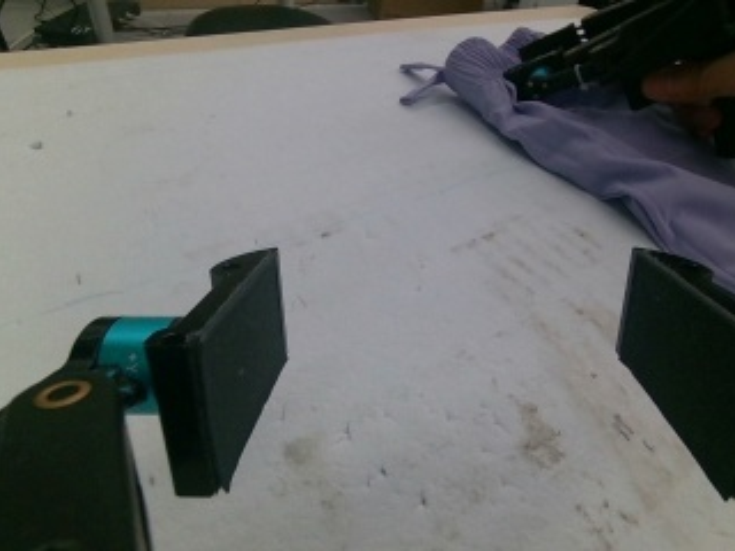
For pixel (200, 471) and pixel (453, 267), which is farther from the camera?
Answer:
Pixel (453, 267), it's more distant.
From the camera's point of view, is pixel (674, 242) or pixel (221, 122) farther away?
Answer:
Pixel (221, 122), it's more distant.
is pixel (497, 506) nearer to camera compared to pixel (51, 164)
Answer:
Yes.
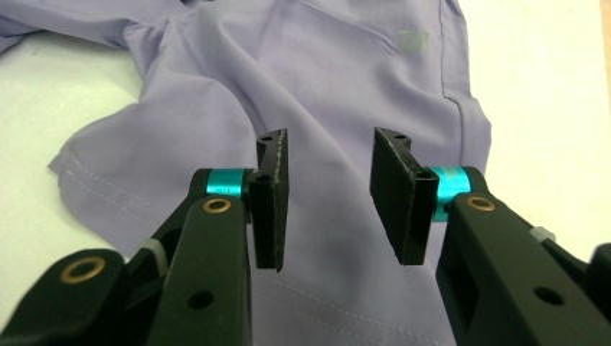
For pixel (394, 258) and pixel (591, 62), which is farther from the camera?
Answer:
Pixel (591, 62), it's more distant.
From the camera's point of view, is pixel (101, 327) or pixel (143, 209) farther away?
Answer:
Pixel (143, 209), it's more distant.
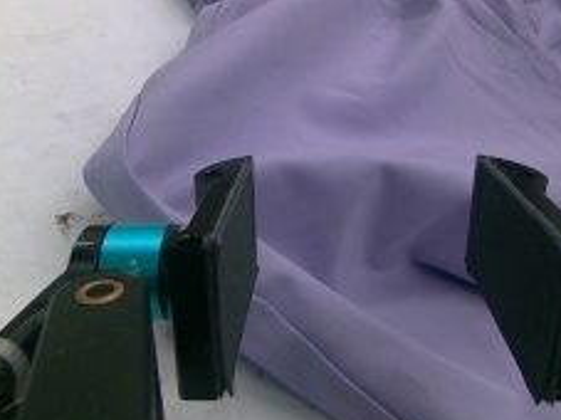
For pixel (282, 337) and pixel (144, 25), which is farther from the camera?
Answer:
Pixel (144, 25), it's more distant.
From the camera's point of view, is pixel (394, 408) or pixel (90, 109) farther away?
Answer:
Pixel (90, 109), it's more distant.
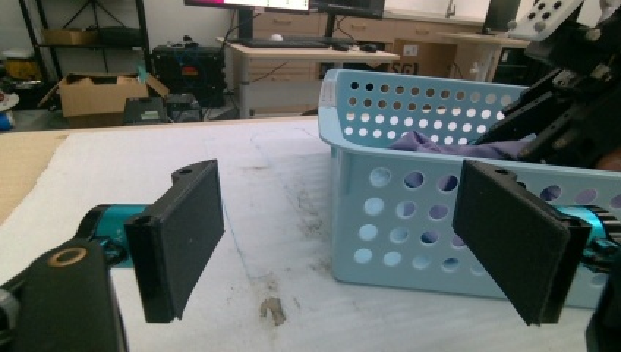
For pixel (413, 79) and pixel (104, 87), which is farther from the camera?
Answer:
Pixel (104, 87), it's more distant.
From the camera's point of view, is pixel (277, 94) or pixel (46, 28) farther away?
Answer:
Pixel (46, 28), it's more distant.
